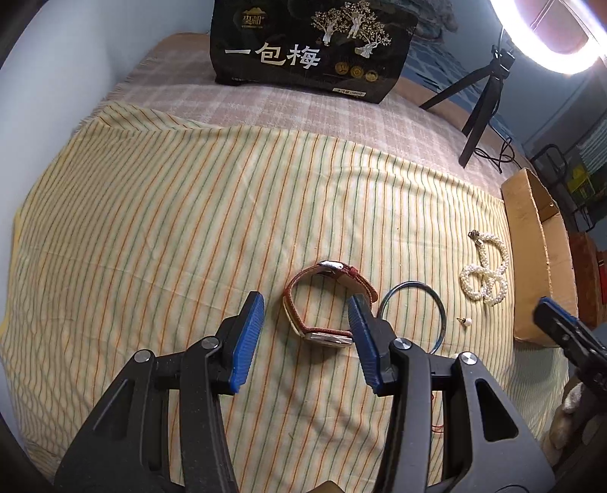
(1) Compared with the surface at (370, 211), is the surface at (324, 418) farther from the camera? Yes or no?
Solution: no
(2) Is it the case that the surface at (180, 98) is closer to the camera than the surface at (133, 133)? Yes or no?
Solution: no
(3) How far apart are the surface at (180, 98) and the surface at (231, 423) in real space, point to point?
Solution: 31.7 cm
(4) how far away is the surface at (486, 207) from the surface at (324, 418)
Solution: 30.3 cm
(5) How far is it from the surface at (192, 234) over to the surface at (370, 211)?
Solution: 14.4 cm
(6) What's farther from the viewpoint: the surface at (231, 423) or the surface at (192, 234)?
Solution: the surface at (192, 234)
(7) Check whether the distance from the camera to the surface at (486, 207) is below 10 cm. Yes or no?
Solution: no
